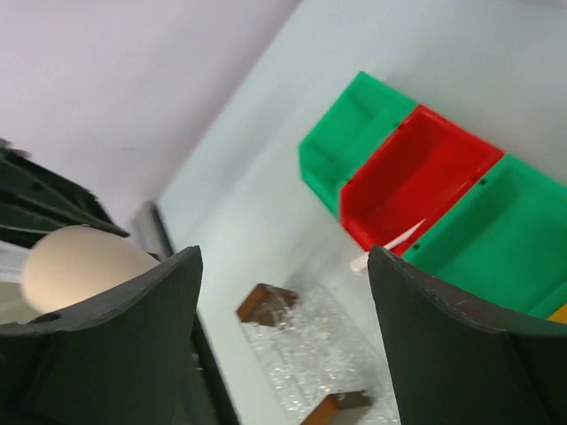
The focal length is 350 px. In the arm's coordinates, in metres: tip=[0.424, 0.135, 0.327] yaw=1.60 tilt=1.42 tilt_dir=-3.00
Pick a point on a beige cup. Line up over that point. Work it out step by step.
Beige cup: at (80, 261)
Going straight down, the gripper lands at: (460, 339)
Gap right in the picture ~ -0.177 m
Gap up in the picture ~ 0.032 m
Picture right, in the arm's axes = (cos(yaw), sin(yaw)) = (cos(1.60), sin(1.60)) = (-0.029, 1.000)
Picture up, in the arm's axes = (-sin(yaw), cos(yaw)) = (-1.000, -0.029)
Move = gap right * picture right + gap up * picture up = -0.177 * (-0.029, 1.000) + 0.032 * (-1.000, -0.029) = (-0.027, -0.178) m
Target = tip + move = (0.424, 0.135) + (-0.027, -0.178) = (0.397, -0.043) m
Length of the move = sqrt((-0.027)**2 + (-0.178)**2) = 0.180 m
Lined up to begin with (within 0.02 m)? 0.180 >= 0.02, so no
